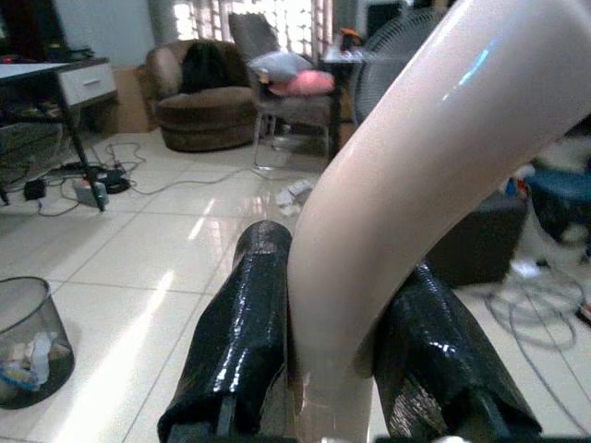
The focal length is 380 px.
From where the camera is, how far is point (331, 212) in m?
0.06

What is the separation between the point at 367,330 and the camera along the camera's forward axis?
0.222 ft

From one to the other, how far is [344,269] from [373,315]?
0.44 inches

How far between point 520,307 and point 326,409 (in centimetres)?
128.6

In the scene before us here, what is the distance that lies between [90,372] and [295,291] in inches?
44.85

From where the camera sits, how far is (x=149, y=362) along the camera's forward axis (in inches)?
39.56

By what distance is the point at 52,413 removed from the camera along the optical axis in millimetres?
896

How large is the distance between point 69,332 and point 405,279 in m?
1.30

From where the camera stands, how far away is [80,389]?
3.096ft

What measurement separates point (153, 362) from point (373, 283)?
1088mm

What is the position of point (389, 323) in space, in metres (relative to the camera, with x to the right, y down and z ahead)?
(0.017, 0.019, 0.066)

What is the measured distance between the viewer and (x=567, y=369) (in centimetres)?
95.4

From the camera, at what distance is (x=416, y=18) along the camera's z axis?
101.2cm

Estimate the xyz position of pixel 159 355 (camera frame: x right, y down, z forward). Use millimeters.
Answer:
(-373, 379, 1021)

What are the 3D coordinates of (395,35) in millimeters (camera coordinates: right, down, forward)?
(273, -497, 1026)

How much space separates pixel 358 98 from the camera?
1.08 metres

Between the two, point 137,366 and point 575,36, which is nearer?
point 575,36

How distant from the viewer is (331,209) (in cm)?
6.3

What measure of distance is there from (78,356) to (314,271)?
120.2 cm

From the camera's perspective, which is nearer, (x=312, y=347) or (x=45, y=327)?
(x=312, y=347)

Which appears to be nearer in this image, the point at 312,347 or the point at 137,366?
the point at 312,347
